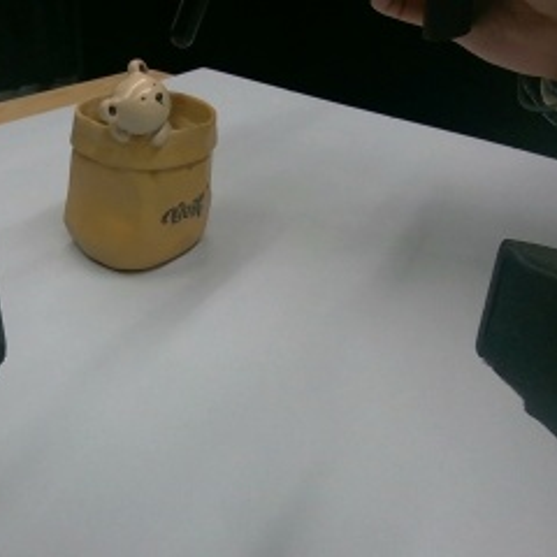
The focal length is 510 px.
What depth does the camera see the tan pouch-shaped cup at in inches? 10.0 inches.
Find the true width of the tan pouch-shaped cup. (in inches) 2.9 inches.
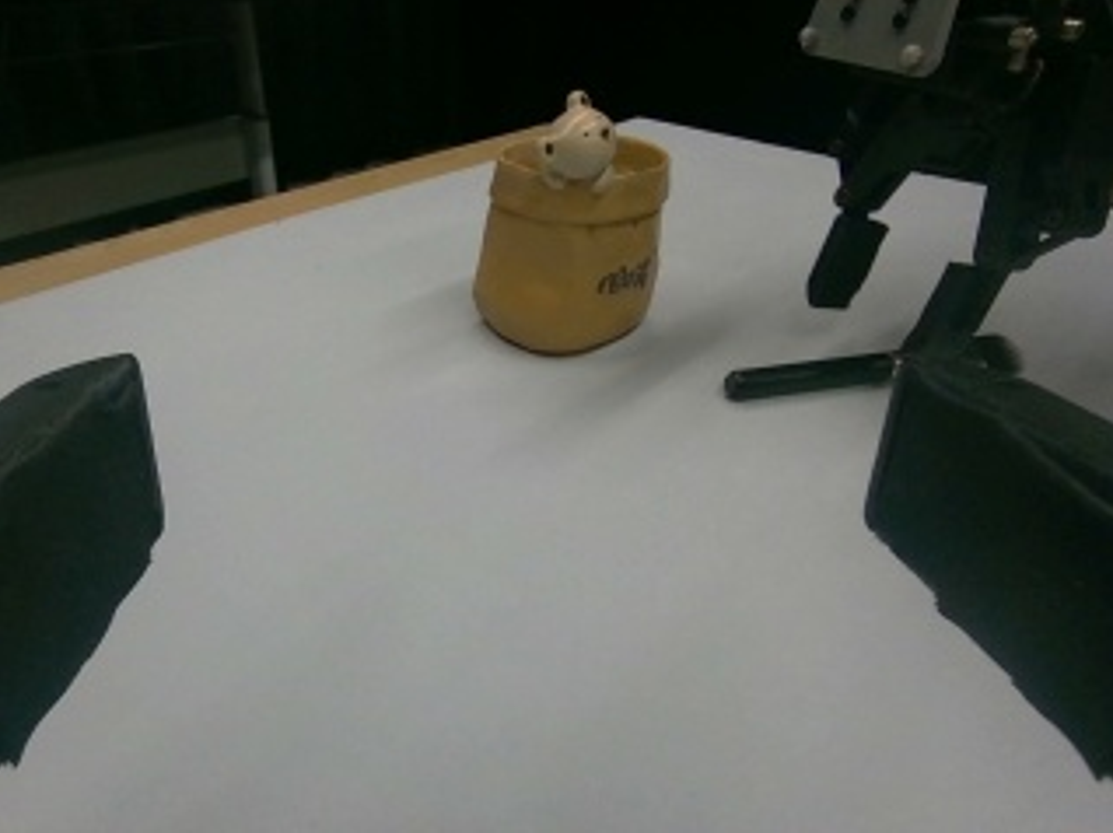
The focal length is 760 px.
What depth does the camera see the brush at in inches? 12.3 inches.
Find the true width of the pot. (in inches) 3.0 inches.
